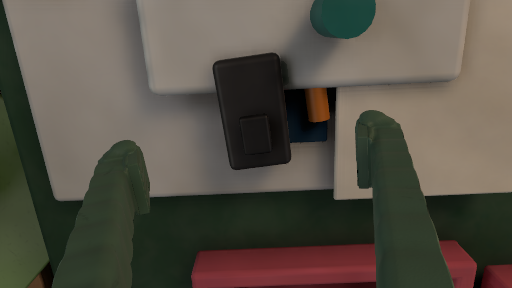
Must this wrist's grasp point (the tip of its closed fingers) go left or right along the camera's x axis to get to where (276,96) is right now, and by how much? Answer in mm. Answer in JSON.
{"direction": "right", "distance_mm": 27}

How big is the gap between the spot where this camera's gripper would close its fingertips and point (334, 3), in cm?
16.0

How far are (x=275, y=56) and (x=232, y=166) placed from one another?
5.34 inches

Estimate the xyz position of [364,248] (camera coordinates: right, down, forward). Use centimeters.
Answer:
(16.3, 15.7, 50.9)

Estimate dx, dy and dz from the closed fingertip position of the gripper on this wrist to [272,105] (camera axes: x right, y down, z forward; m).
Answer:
(0.022, -0.049, 0.144)

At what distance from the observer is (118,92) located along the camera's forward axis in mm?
429

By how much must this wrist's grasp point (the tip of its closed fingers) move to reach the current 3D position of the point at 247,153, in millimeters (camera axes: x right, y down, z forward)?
(-6, 5, 150)

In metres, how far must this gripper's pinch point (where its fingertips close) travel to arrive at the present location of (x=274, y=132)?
0.157

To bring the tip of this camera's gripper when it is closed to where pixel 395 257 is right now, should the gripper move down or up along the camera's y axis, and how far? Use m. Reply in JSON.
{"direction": "down", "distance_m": 0.025}

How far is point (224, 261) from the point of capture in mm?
497

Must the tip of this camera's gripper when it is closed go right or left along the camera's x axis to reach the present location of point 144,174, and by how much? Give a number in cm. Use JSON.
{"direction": "left", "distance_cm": 6.9}

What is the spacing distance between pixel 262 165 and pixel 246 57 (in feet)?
0.411

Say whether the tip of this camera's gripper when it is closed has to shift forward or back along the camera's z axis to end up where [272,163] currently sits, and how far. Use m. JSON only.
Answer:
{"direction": "forward", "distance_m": 0.167}

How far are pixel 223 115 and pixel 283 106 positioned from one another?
6.8 cm

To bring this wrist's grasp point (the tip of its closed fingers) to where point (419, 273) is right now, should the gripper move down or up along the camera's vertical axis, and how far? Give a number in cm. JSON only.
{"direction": "down", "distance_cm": 2.7}

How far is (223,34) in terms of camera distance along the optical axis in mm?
368

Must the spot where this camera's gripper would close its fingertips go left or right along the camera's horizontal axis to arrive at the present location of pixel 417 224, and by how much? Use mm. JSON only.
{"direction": "right", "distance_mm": 55}

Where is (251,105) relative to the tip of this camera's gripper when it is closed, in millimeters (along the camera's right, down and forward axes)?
(-1, -49, 144)

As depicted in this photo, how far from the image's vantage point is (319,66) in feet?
1.243

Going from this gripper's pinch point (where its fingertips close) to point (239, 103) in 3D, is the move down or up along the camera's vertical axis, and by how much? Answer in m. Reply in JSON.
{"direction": "up", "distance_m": 0.051}
